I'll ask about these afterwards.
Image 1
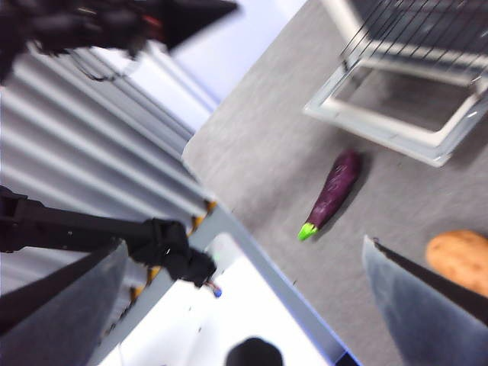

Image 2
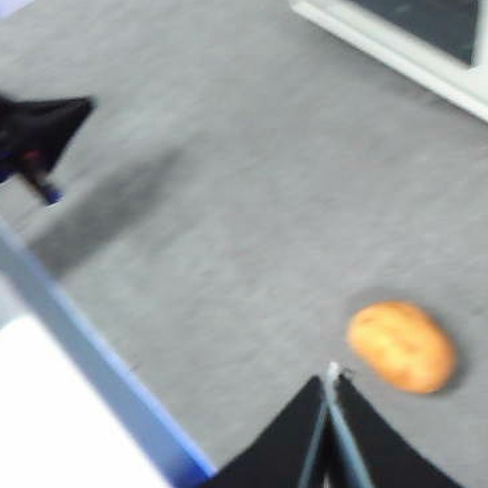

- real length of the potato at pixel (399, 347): 4 in
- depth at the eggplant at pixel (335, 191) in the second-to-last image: 21 in
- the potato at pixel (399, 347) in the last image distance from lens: 19 in
